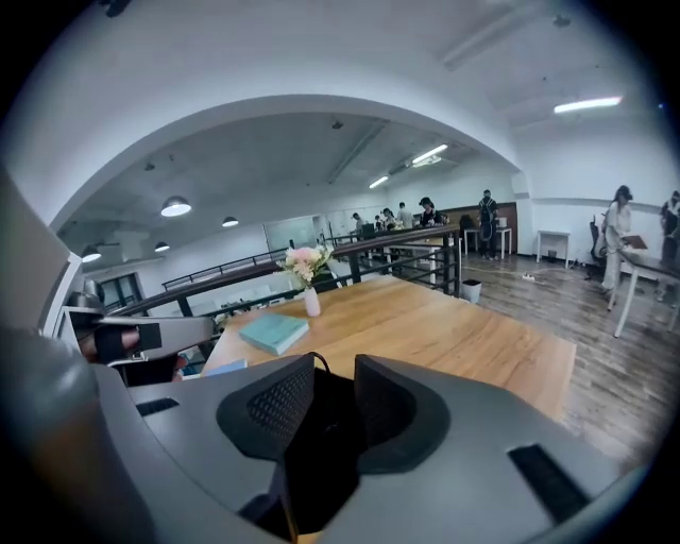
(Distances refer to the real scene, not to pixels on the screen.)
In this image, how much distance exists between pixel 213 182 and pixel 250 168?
1104 mm

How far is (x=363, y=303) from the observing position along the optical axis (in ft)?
2.312

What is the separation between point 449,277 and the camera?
66.52 inches

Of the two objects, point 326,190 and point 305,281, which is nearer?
point 305,281

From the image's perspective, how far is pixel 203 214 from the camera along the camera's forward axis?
4057 millimetres

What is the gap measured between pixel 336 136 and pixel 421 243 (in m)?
3.003

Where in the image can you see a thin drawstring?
(324,363)

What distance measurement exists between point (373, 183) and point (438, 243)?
4704 millimetres

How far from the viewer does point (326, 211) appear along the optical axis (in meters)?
5.496

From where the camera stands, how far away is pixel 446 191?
398.6 centimetres

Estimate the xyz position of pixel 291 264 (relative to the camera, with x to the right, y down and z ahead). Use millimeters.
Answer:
(-153, -44, 547)

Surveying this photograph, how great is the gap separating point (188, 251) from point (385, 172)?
23.566ft

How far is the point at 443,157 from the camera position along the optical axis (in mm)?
3354

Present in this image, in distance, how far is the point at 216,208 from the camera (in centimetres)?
419.8

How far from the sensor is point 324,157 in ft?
12.399

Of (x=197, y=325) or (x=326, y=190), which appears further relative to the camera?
(x=326, y=190)

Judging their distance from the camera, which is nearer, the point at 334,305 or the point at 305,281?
the point at 305,281

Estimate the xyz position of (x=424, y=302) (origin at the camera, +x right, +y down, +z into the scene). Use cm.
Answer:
(36.6, 10.6, 60.6)
